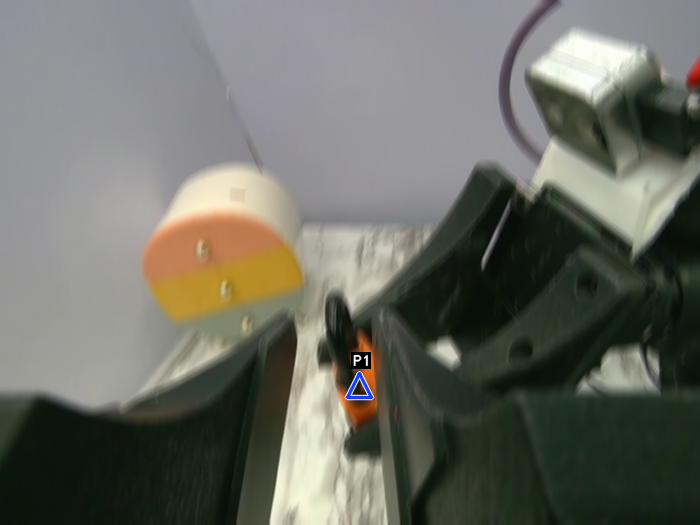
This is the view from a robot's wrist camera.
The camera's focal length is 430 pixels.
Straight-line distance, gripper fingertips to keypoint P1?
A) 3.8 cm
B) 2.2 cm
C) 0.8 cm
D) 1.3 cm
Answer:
A
